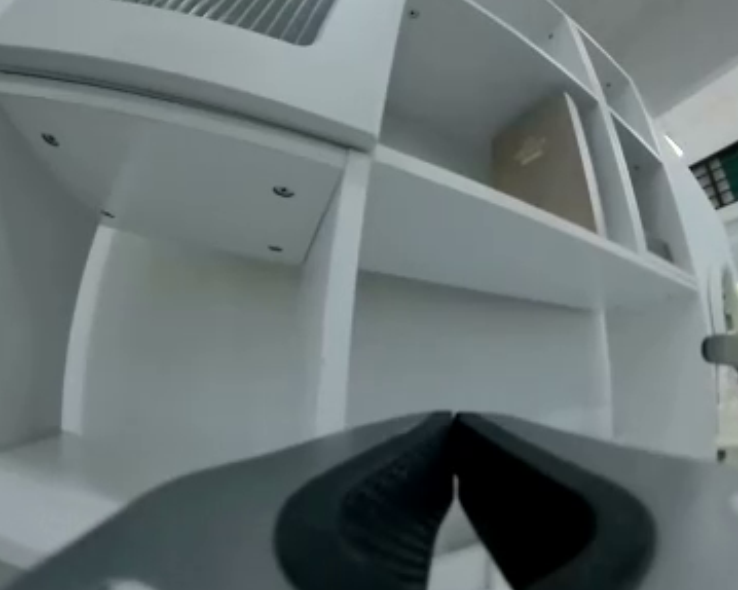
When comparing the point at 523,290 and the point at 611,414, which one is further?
the point at 611,414

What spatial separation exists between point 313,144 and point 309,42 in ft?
0.282

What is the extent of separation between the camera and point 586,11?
215.6 cm

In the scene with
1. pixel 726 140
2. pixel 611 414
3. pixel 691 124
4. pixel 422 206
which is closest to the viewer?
pixel 422 206

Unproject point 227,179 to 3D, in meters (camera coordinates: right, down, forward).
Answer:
(-0.105, -0.080, 0.215)

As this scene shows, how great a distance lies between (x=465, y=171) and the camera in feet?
1.825

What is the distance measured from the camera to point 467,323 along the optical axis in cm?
49.6

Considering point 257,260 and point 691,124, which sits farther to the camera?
point 691,124

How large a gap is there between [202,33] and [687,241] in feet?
2.721

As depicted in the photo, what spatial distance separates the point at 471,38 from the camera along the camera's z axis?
1.159ft

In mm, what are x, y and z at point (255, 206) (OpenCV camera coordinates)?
(-94, -70, 250)

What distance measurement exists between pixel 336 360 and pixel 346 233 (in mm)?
73

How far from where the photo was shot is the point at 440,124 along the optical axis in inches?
21.40

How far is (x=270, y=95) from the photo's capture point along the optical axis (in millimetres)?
166

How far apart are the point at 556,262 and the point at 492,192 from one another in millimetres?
179

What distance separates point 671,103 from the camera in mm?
2865

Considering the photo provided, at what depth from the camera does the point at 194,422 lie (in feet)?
1.149

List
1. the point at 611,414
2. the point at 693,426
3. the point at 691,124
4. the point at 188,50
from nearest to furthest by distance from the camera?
the point at 188,50 → the point at 693,426 → the point at 611,414 → the point at 691,124

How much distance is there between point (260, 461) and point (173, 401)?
345mm

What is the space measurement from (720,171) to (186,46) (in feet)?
17.950

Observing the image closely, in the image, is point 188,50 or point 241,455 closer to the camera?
point 188,50

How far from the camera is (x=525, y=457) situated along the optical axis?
0.072 m

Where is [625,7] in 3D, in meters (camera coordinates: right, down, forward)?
(2.806, -3.391, 1.883)
